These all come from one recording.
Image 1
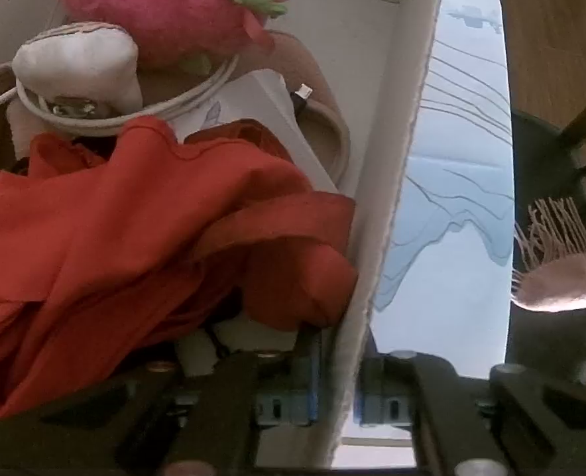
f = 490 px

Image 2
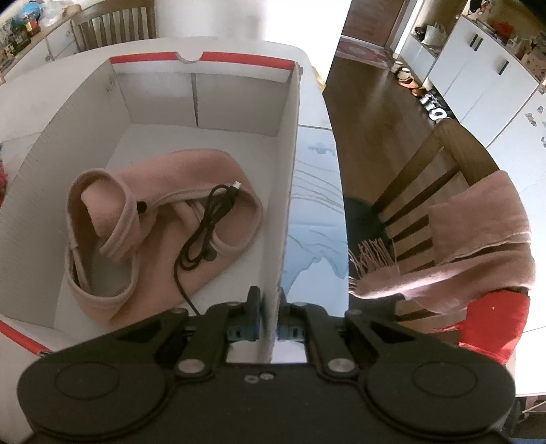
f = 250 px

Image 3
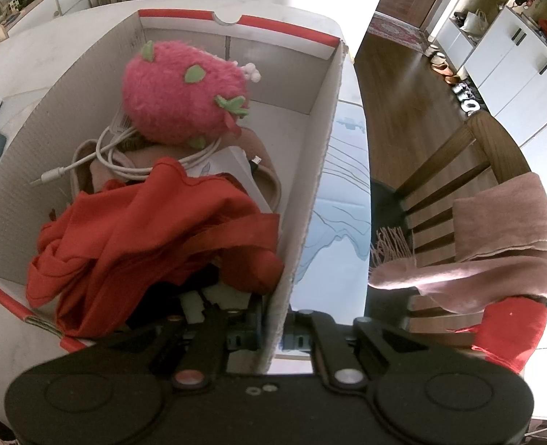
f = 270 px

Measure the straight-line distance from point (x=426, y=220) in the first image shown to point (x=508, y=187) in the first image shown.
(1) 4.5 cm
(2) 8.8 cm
1
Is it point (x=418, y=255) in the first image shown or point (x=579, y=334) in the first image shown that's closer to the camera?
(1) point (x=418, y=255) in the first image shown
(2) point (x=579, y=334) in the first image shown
1
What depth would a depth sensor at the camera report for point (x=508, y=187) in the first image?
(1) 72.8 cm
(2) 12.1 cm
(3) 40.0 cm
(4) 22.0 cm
4
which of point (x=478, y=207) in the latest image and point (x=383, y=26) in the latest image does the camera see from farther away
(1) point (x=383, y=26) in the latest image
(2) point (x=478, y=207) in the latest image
1
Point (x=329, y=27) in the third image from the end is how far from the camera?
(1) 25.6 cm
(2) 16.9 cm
1
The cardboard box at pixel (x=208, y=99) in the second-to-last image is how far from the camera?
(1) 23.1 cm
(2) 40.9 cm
1
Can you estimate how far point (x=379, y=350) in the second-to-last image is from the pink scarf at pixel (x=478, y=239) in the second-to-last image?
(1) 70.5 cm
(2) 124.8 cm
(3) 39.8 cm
3
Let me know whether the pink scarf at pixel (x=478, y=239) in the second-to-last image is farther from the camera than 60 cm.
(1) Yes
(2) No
2
